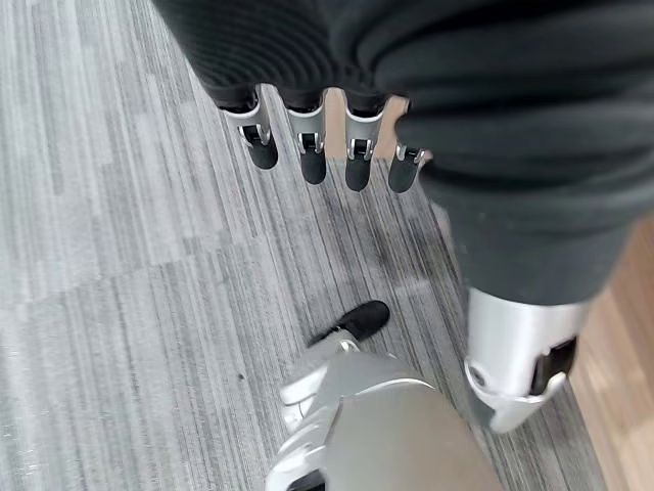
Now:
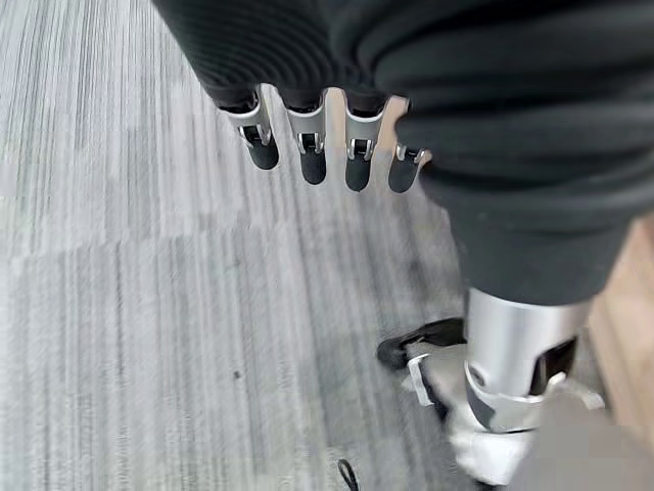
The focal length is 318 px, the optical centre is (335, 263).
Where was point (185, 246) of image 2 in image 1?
[176, 270]
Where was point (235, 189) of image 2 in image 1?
[213, 212]
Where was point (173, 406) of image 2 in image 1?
[188, 413]
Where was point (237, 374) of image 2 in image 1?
[241, 376]
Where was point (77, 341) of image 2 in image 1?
[91, 370]
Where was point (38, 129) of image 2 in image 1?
[14, 178]
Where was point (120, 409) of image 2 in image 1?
[141, 423]
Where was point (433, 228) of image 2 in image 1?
[395, 223]
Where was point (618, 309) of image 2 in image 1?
hidden
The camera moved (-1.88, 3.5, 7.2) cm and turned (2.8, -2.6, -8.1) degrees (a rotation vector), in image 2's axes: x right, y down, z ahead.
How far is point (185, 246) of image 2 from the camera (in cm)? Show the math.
Same point in image 1: (176, 270)
Lens distortion: small
Corrected for the turn = (176, 270) rotated by (-2.8, 2.6, 8.1) degrees = (193, 264)
Parallax in y = 264 - 246 = 18 px
Pixels from centre = 264 - 263 = 1 px
Depth = (focal length * move down - pixels from centre * move ahead) / parallax = (318 * 3.5 - 1 * 7.2) / 18 = (1113 - 7.2) / 18 = 1105.8 / 18 = 61.4 cm
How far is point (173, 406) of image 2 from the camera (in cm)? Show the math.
Same point in image 1: (188, 413)
Lens distortion: small
Corrected for the turn = (188, 413) rotated by (-2.8, 2.6, 8.1) degrees = (181, 407)
Parallax in x = 181 - 173 = 8 px, too small to triangulate
Depth: about 53.9 cm
